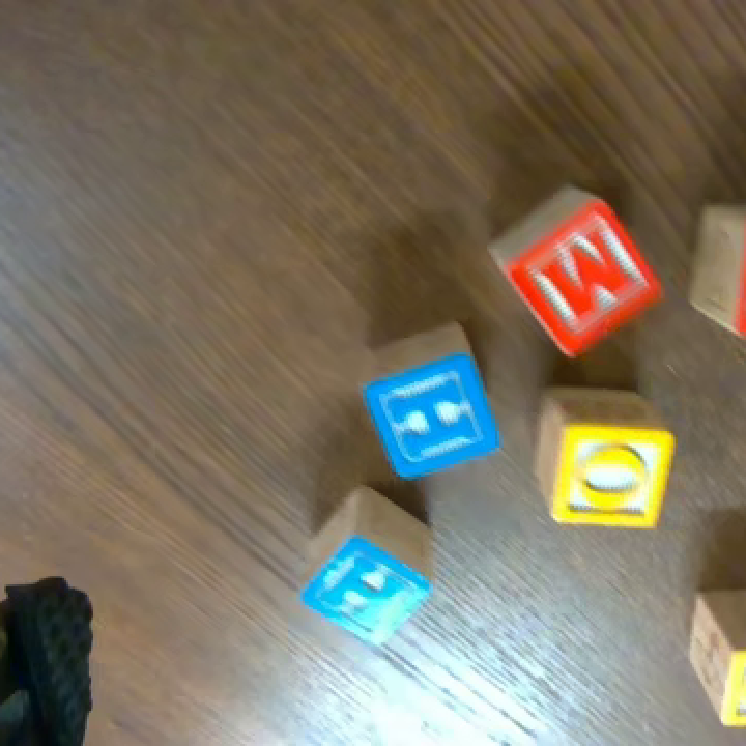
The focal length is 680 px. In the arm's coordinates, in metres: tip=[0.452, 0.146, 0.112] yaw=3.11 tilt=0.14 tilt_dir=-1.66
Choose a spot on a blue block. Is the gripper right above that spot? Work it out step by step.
Blue block: at (427, 403)
Going straight down, the gripper lands at: (416, 396)
Gap right in the image: about 0.003 m
Gap up in the image: about -0.002 m
Image right, in the arm's axes = (cos(yaw), sin(yaw)) = (cos(3.11), sin(3.11)) = (-1.000, 0.032)
Image up, in the arm's axes = (-sin(yaw), cos(yaw)) = (-0.032, -1.000)
Move = gap right * image right + gap up * image up = 0.003 * (-1.000, 0.032) + (-0.002) * (-0.032, -1.000) = (-0.003, 0.002) m
Goal = tip + move = (0.452, 0.146) + (-0.003, 0.002) = (0.449, 0.148) m
Distance to move = sqrt((-0.003)^2 + 0.002^2) = 0.004 m
Lined up (within 0.02 m)? 0.004 < 0.02, so yes
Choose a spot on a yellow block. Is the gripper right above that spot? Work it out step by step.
Yellow block: at (612, 477)
Going straight down, the gripper lands at: (416, 396)
Gap right in the image: about 0.056 m
Gap up in the image: about -0.024 m
Image right, in the arm's axes = (cos(yaw), sin(yaw)) = (cos(3.11), sin(3.11)) = (-1.000, 0.032)
Image up, in the arm's axes = (-sin(yaw), cos(yaw)) = (-0.032, -1.000)
Move = gap right * image right + gap up * image up = 0.056 * (-1.000, 0.032) + (-0.024) * (-0.032, -1.000) = (-0.055, 0.026) m
Goal = tip + move = (0.452, 0.146) + (-0.055, 0.026) = (0.397, 0.172) m
Distance to move = sqrt((-0.055)^2 + 0.026^2) = 0.061 m
Lined up (within 0.02 m)? 0.061 >= 0.02, so no
